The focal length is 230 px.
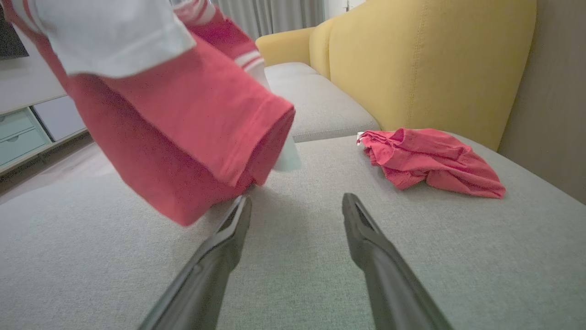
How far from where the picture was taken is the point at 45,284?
0.239 m

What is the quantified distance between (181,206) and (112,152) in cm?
7.8

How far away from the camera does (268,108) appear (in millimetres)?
171

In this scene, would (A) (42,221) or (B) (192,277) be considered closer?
(B) (192,277)

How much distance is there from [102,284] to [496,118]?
0.856m

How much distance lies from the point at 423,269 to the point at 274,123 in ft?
0.605

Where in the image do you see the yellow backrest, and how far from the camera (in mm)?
(430,60), 505 mm

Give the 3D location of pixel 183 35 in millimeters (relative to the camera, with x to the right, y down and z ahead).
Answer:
(-82, -110, 164)

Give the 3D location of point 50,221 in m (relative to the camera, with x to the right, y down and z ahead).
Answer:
(-0.393, 0.061, 0.346)

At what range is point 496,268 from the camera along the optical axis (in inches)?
7.60

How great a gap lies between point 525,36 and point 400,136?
503 mm

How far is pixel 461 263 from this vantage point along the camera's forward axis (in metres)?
0.202

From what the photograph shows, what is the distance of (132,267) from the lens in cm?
24.2

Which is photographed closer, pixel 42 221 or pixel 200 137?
pixel 200 137

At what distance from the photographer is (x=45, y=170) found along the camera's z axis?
1.759 metres

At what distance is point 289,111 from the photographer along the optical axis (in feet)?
0.573

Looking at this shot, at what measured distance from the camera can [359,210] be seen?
3.77 inches

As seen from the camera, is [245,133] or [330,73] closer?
[245,133]
